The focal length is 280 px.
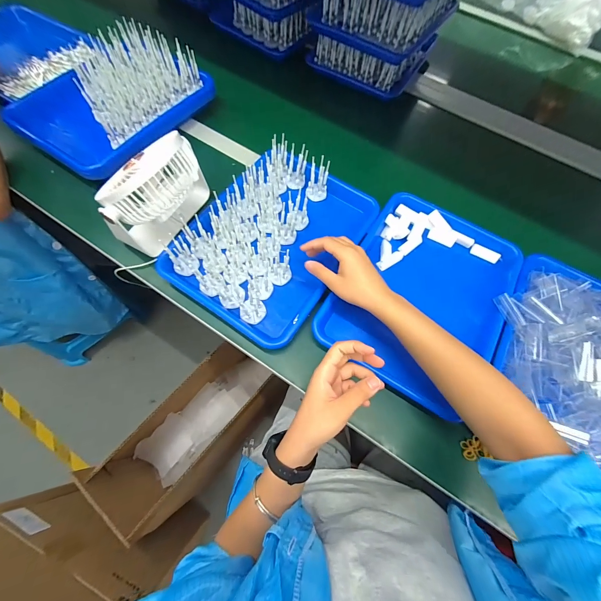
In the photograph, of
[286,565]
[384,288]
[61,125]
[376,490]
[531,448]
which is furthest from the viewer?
[61,125]

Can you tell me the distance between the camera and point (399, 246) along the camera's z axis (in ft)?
1.63

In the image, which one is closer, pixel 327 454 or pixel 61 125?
pixel 327 454

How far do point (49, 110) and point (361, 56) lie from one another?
692 millimetres

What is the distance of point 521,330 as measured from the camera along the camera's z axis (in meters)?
0.41

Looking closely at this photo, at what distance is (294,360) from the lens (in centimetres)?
44.2

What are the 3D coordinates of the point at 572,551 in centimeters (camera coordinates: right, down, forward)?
(19.6, 18.1, 20.0)

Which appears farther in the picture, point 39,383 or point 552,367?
point 39,383

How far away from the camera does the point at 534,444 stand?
0.880 ft

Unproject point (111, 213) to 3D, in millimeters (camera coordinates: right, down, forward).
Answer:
(-257, -119, 379)

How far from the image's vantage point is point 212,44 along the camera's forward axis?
90.1cm

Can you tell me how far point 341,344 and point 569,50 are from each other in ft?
3.71

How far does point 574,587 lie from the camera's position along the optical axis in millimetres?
192

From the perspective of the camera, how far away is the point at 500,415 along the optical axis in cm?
28.6

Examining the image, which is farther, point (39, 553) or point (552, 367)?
point (39, 553)

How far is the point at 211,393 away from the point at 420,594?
2.571 ft

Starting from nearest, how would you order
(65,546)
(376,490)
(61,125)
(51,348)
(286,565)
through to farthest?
(286,565) < (376,490) < (65,546) < (61,125) < (51,348)

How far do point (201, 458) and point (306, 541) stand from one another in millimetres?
425

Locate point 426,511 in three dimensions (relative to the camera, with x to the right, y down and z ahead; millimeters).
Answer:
(180, 302, 398)

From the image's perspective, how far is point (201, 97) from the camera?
1.894 ft

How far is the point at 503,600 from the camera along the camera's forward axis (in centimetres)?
20.9

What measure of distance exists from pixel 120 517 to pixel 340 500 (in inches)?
19.19

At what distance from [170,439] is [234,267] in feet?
2.17
